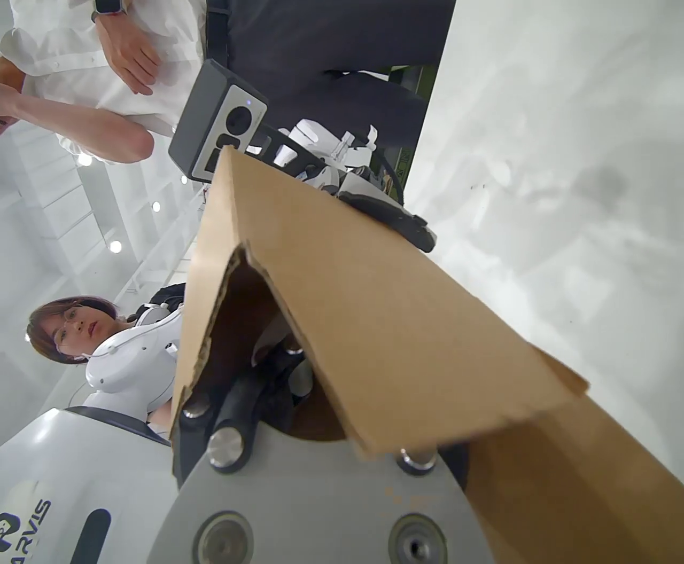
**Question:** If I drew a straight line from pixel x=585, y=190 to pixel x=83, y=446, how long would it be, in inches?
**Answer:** 23.1 inches

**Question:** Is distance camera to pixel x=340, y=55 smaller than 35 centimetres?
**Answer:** nope

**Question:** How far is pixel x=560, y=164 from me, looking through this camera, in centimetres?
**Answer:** 22.6 centimetres

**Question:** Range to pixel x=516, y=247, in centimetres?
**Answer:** 27.9 centimetres

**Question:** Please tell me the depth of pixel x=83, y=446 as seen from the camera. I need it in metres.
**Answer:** 0.267 metres

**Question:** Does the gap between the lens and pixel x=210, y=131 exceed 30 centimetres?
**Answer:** nope

